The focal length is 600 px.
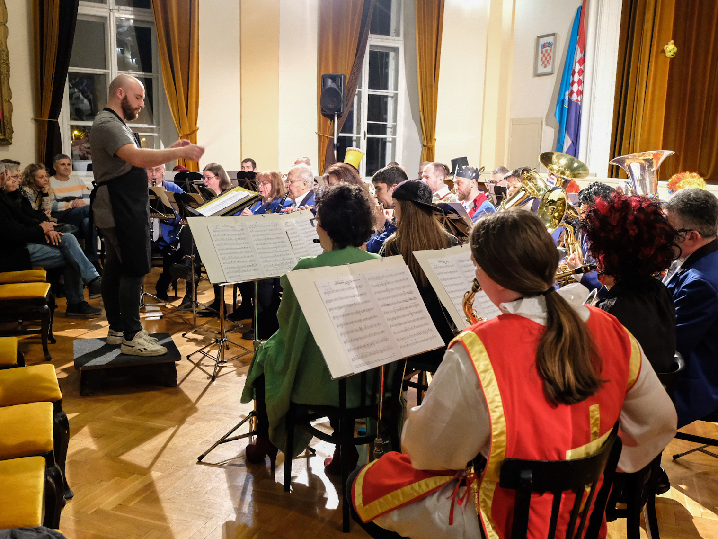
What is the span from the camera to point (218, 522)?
7.22 ft

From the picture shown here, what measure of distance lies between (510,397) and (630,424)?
422mm

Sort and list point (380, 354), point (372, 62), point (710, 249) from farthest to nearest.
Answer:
point (372, 62) → point (710, 249) → point (380, 354)

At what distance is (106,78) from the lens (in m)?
7.87

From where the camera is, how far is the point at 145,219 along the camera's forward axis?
3.36 m

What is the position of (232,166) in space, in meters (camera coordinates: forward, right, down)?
(8.11, -1.70, -1.39)

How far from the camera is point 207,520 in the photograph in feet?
7.25

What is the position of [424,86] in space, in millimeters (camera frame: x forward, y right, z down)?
(8788, 970, -2691)

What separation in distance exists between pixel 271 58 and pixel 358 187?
630 centimetres

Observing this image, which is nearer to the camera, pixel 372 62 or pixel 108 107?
pixel 108 107

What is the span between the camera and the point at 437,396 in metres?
1.22

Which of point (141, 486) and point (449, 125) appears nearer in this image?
point (141, 486)

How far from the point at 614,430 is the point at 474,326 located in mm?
393

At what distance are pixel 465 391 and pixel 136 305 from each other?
2741 mm

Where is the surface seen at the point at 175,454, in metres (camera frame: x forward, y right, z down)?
(2.72, -0.82, 0.83)

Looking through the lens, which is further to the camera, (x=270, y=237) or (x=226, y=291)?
(x=226, y=291)

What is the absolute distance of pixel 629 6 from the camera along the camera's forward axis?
7136mm

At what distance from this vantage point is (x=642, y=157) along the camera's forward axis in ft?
14.4

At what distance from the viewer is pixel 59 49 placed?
726 centimetres

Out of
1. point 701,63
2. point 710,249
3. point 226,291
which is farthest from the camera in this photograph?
point 701,63

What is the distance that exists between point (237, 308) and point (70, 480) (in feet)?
8.64

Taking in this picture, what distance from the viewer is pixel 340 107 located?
26.5 ft

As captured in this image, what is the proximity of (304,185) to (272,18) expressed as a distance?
428 cm
